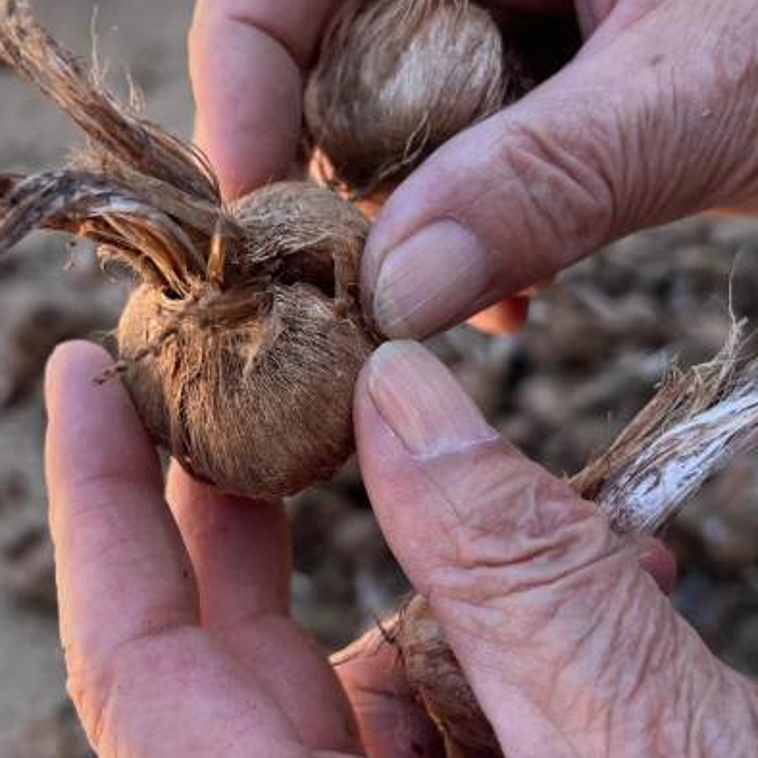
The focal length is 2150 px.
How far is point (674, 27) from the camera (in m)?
0.27
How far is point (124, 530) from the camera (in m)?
0.25
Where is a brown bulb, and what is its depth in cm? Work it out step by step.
Pixel: (260, 349)
Opposite edges: (206, 480), (322, 191)
Size in pixels = √((322 - 206)² + (480 - 191)²) = 311 px
Physical size ≈ 3.7 cm
Depth = focal length · physical size / size in pixels = 2150 · 3.7 / 311 = 25.6 cm
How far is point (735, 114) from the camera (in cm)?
27.0
